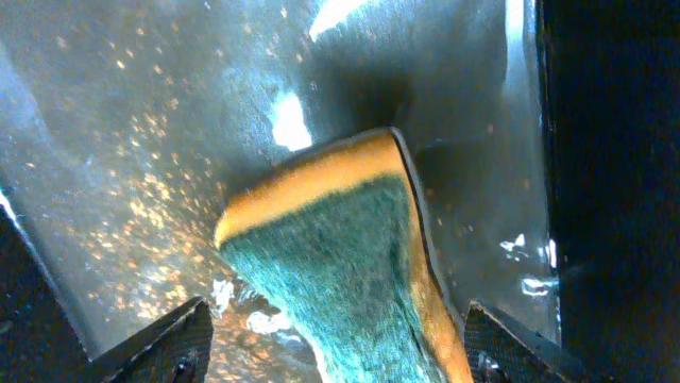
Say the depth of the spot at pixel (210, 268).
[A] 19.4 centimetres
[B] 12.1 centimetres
B
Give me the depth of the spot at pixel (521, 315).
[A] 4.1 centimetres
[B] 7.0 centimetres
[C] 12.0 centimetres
C
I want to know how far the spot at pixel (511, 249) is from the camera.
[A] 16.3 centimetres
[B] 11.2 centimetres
B
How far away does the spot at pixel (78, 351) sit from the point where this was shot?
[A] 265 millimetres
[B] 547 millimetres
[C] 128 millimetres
C
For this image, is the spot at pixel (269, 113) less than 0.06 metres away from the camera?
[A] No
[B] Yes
A
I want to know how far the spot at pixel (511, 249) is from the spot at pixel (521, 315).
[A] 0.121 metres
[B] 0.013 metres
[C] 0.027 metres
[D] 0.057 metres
C
